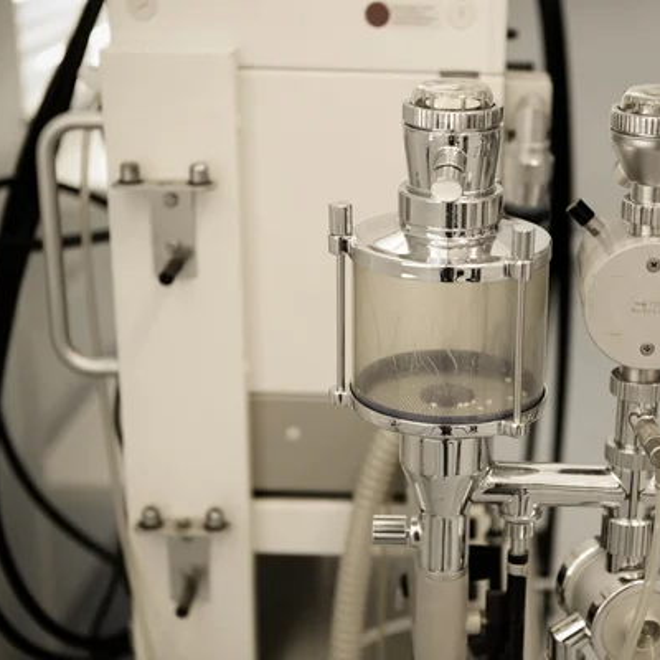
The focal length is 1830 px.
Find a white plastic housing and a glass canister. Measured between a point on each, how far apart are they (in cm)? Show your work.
White plastic housing: at (645, 296), depth ≈ 124.7 cm
Glass canister: at (446, 281), depth ≈ 118.5 cm
Difference in the image plane ≈ 13.7 cm
Depth difference = 124.7 - 118.5 = 6.2 cm
Straight-line distance = √(difference in the image plane² + depth difference²) = √(13.7² + 6.2²) = 15.0 cm
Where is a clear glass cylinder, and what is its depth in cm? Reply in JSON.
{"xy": [446, 347], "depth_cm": 121.4}
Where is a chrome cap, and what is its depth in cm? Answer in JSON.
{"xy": [451, 159], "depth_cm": 119.2}
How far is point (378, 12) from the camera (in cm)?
160.4
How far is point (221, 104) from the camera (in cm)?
160.7
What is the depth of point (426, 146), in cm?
119.5
